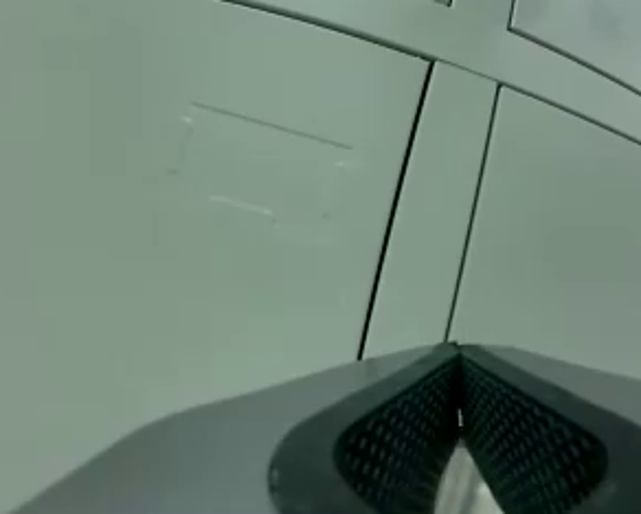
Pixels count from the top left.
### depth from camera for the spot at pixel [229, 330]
~12.7 cm

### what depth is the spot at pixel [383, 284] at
~12.3 cm

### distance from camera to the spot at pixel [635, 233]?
~11.3 cm

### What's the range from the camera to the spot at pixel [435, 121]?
~11.6 cm

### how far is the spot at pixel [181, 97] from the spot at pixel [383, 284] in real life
~10.3 cm

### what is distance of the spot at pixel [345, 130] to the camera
~11.9 cm

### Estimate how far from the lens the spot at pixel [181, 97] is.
~12.2 cm

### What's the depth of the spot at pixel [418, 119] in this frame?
~11.6 cm

